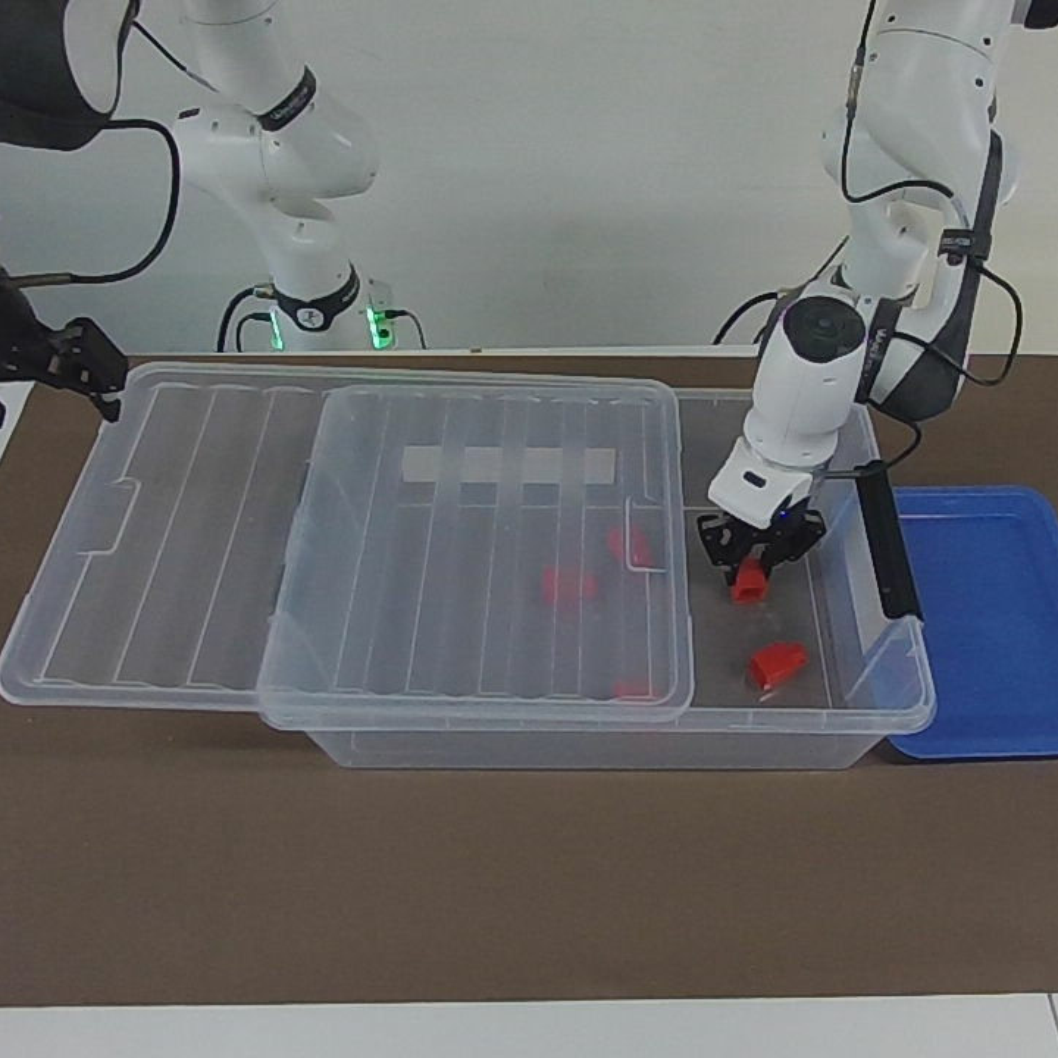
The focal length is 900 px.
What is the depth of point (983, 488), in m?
1.087
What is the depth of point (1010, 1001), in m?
0.788
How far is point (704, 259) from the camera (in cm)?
189.8
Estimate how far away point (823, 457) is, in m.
0.817
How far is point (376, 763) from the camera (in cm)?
90.3
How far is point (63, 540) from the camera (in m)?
0.823
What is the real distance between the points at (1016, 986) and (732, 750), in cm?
31.7
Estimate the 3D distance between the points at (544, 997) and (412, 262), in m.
1.484
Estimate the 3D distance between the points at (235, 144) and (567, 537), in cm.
65.8
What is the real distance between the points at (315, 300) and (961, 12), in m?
0.881
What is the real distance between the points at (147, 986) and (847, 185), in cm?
102.2
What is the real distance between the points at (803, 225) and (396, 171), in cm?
81.0
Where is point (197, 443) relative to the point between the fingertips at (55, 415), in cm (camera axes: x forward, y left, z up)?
16.4, -4.4, -0.7
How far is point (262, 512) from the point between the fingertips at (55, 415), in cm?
18.9
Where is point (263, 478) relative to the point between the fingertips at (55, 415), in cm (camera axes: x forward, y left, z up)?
14.1, -11.9, -4.4
